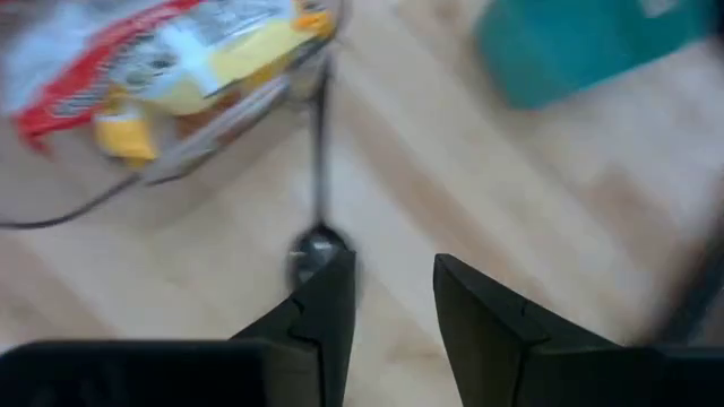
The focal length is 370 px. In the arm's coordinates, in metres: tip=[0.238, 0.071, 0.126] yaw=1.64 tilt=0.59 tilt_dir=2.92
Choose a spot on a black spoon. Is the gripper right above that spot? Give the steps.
Black spoon: pixel (320, 243)
Going straight down, the gripper lands at: (337, 275)
Error right in the image ≈ -0.013 m
Error up in the image ≈ 0.020 m
Image right, in the arm's axes = (cos(yaw), sin(yaw)) = (cos(1.64), sin(1.64)) = (-0.069, 0.998)
Image up, in the arm's axes = (-sin(yaw), cos(yaw)) = (-0.998, -0.069)
Move = error right · image right + error up · image up = -0.013 · (-0.069, 0.998) + 0.020 · (-0.998, -0.069) = (-0.019, -0.014) m
Goal = tip + move = (0.238, 0.071) + (-0.019, -0.014) = (0.219, 0.057) m
Length of the move = √((-0.019)² + (-0.014)²) = 0.024 m
Lined up (within 0.02 m)? 0.024 ≥ 0.02, so no
